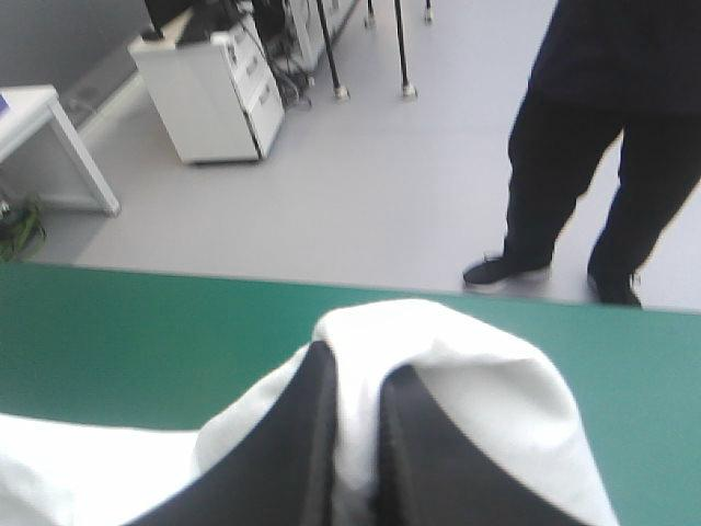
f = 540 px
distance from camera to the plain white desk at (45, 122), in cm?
199.4 centimetres

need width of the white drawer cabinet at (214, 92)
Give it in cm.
53.3 centimetres

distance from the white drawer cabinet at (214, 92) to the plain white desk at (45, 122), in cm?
63.1 centimetres

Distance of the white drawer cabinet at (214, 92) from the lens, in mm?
2245 millimetres

